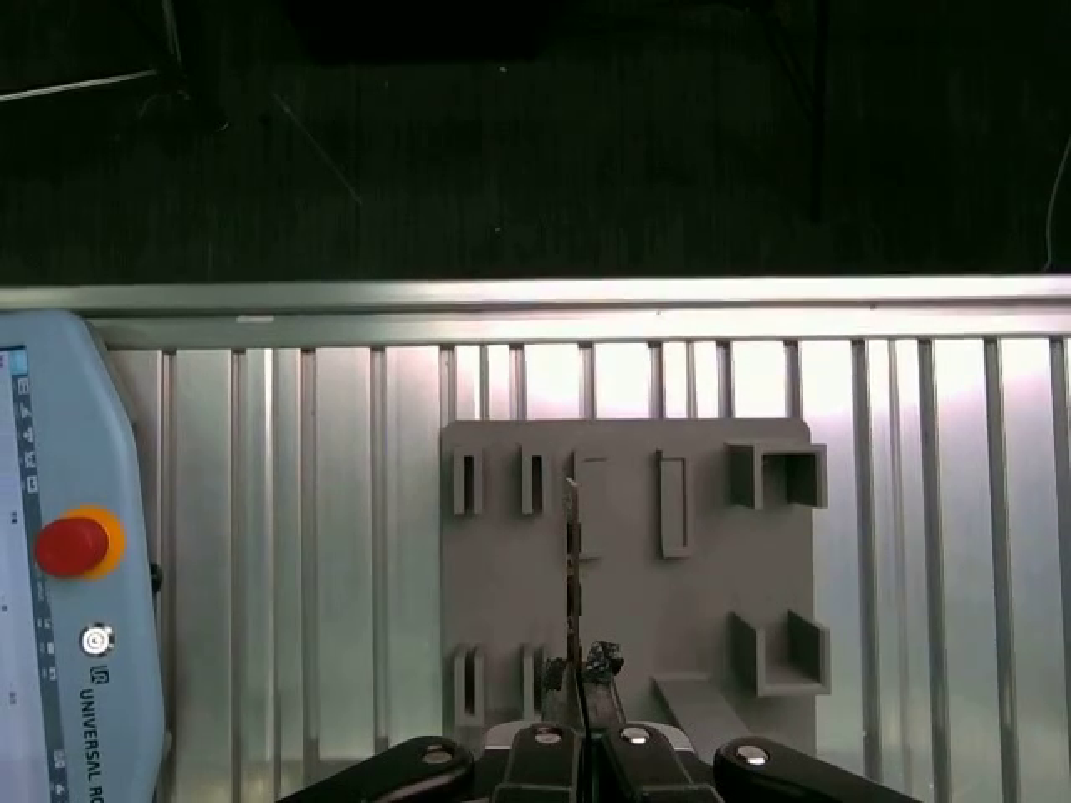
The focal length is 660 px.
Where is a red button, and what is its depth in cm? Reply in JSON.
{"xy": [72, 544], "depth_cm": 31.6}
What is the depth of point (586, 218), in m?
1.205
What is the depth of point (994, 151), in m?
1.229
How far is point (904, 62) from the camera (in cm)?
123.3
